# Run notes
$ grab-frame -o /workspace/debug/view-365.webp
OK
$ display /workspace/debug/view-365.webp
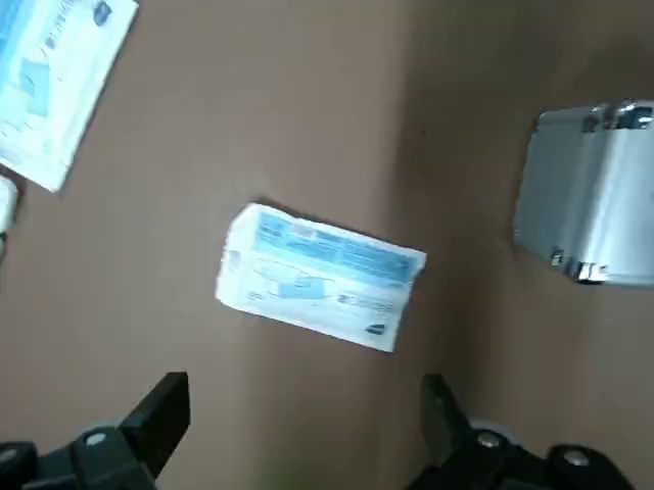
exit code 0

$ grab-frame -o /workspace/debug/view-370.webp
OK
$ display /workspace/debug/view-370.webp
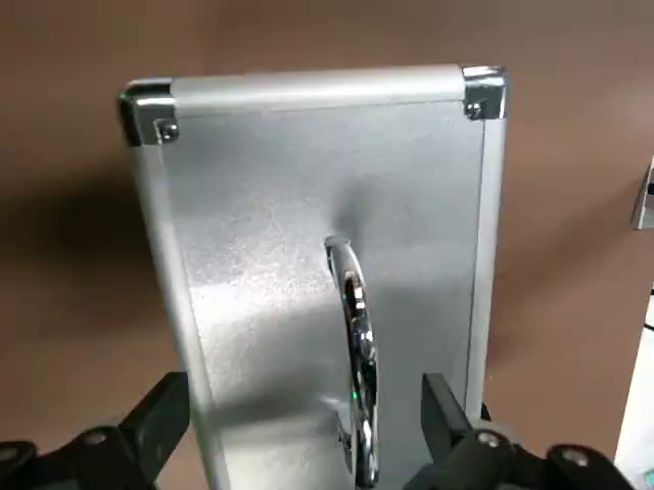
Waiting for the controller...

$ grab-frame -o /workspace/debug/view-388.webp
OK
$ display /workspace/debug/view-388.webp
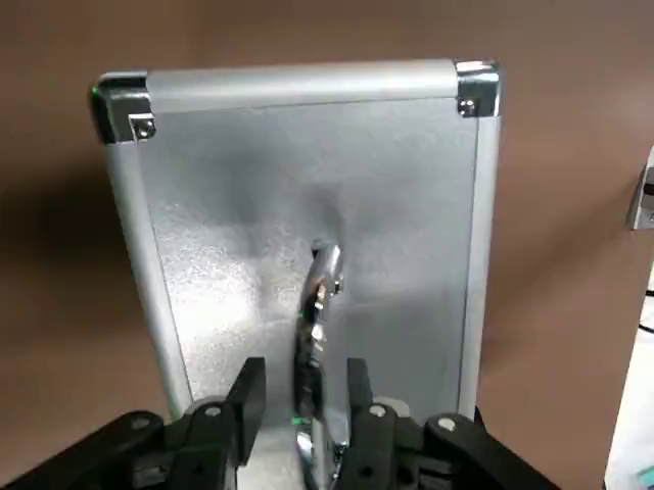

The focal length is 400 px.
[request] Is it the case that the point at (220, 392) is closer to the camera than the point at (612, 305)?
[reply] Yes
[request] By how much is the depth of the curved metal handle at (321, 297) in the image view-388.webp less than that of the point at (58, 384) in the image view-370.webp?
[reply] 7.3 inches
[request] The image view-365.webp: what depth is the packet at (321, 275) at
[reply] 19.7 inches
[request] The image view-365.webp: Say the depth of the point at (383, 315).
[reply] 20.5 inches
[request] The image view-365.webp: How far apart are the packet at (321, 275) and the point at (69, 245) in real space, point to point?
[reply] 13.0 inches
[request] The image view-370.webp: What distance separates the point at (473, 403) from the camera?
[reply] 8.1 inches
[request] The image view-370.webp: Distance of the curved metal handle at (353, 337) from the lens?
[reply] 5.6 inches
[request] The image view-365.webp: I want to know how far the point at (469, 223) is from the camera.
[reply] 19.4 inches
